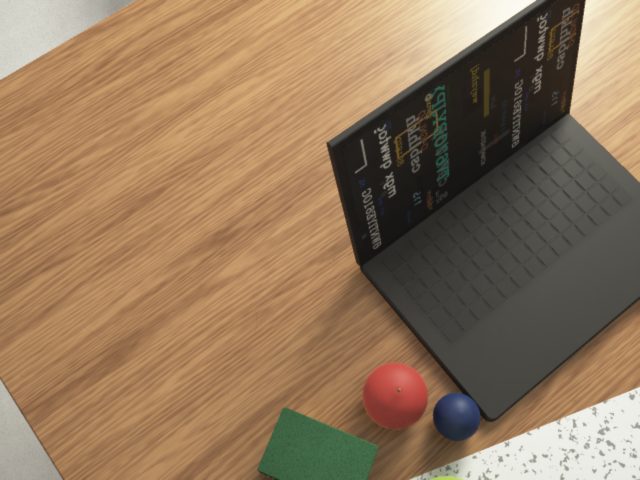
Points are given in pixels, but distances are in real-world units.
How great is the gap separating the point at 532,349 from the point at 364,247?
0.645ft

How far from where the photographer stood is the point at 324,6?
34.91 inches

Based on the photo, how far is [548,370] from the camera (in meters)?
0.71

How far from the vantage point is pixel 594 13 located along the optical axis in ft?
2.91

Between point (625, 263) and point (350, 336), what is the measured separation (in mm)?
299

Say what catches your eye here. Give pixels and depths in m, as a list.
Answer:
- sponge (314, 451): 0.657 m
- laptop (494, 209): 0.776 m

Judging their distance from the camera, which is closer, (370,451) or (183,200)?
(370,451)

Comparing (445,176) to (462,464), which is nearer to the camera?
(462,464)

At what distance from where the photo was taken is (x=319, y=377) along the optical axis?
72.3cm

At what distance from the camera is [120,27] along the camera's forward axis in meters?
0.87

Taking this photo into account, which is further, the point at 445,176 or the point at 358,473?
the point at 445,176

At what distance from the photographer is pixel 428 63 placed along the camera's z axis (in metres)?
0.86

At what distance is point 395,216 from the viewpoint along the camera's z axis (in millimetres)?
731

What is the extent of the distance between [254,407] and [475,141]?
1.142 ft

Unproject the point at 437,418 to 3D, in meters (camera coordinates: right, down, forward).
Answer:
(0.110, 0.168, 0.677)

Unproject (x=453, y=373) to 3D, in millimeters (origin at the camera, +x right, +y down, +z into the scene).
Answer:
(132, 132, 713)

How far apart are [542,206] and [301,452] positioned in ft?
1.20

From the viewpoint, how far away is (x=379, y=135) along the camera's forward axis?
63.2cm
